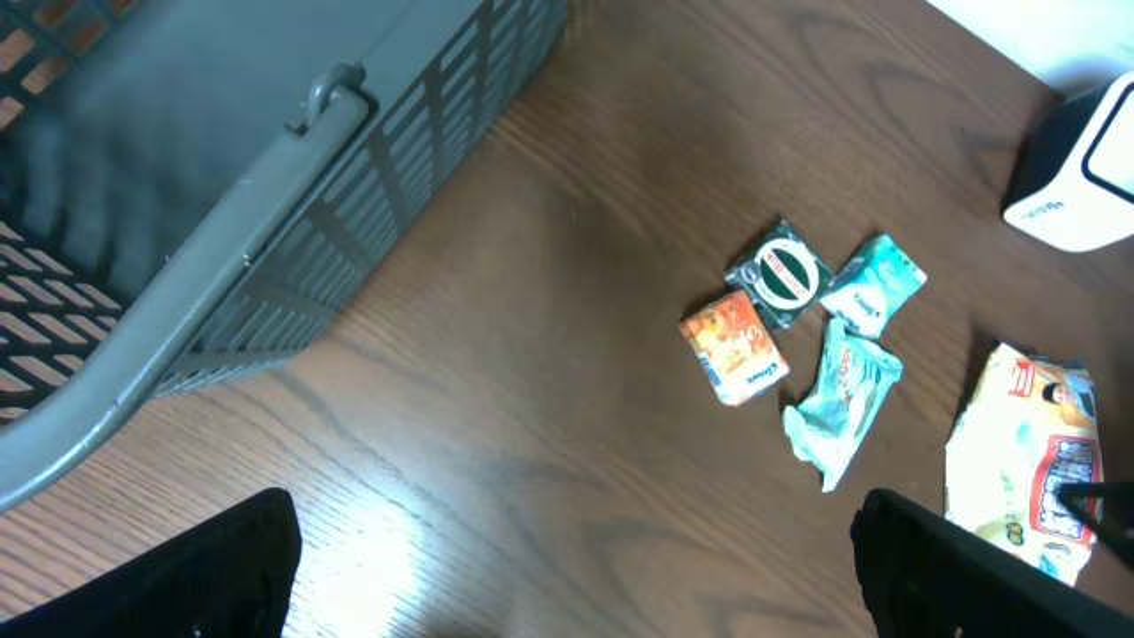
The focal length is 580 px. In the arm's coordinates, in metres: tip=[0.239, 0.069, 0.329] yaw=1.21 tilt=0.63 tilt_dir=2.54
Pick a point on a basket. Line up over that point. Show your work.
Basket: at (112, 344)
Spot straight below the gripper: (490, 431)
Error right in the image ≈ -0.104 m
Error up in the image ≈ 0.033 m
Image right, in the arm's axes = (cos(yaw), sin(yaw)) = (cos(1.21), sin(1.21)) = (0.353, 0.936)
Image up, in the arm's axes = (-sin(yaw), cos(yaw)) = (-0.936, 0.353)
Move = error right × image right + error up × image up = -0.104 × (0.353, 0.936) + 0.033 × (-0.936, 0.353) = (-0.068, -0.086) m
Target = tip + move = (0.239, 0.069) + (-0.068, -0.086) = (0.171, -0.017) m
Length of the move = √((-0.068)² + (-0.086)²) = 0.110 m
Lined up before moving (within 0.02 m)? 0.110 ≥ 0.02, so no
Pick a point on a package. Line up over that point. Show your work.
Package: at (727, 334)
Spot straight below the gripper: (490, 431)
Error right in the image ≈ 0.172 m
Error up in the image ≈ 0.073 m
Image right, in the arm's axes = (cos(yaw), sin(yaw)) = (cos(1.21), sin(1.21)) = (0.353, 0.936)
Image up, in the arm's axes = (-sin(yaw), cos(yaw)) = (-0.936, 0.353)
Move = error right × image right + error up × image up = 0.172 × (0.353, 0.936) + 0.073 × (-0.936, 0.353) = (-0.008, 0.187) m
Target = tip + move = (0.239, 0.069) + (-0.008, 0.187) = (0.231, 0.256) m
Length of the move = √((-0.008)² + 0.187²) = 0.187 m
Lined up before moving (within 0.02 m)? 0.187 ≥ 0.02, so no
